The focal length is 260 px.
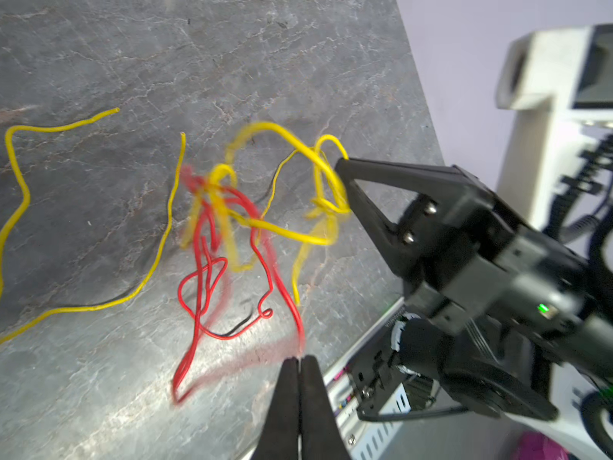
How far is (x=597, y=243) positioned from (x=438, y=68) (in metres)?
0.413

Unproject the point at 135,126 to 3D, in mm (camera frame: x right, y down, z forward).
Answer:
(-139, -78, 202)

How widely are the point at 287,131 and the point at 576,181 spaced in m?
0.230

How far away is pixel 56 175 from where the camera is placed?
172 millimetres

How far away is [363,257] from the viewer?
1.097ft

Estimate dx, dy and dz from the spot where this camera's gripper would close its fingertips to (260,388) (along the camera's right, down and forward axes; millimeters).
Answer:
(-38, 89, 148)

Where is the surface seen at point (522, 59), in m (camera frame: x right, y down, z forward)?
(0.103, -0.077, 0.128)

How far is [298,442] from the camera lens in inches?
2.59

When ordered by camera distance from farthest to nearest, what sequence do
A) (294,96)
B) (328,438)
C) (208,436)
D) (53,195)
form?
1. (294,96)
2. (208,436)
3. (53,195)
4. (328,438)

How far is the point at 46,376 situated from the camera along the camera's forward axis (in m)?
0.162

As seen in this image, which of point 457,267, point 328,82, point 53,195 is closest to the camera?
point 457,267

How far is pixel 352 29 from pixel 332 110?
0.131 m

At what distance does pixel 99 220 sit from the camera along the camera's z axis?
7.23 inches

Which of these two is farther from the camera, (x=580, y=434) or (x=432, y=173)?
(x=580, y=434)

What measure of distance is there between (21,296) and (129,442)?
0.396ft

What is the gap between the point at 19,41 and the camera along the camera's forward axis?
166 millimetres

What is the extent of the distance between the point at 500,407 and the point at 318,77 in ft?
1.193

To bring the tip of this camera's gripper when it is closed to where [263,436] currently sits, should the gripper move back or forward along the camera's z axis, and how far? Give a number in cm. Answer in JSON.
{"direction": "back", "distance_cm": 3.3}

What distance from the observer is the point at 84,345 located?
0.568ft

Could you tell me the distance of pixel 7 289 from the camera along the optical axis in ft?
0.507

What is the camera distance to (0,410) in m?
0.149

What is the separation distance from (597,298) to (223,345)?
24.8cm

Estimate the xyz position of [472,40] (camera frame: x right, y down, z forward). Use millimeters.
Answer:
(261, -278, 416)

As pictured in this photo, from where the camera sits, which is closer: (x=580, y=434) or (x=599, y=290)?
(x=599, y=290)

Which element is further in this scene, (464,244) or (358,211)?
(358,211)

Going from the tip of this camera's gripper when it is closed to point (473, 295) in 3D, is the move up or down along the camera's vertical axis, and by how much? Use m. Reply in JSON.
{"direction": "up", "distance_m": 0.020}

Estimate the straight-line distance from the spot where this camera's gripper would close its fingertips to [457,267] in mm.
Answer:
97
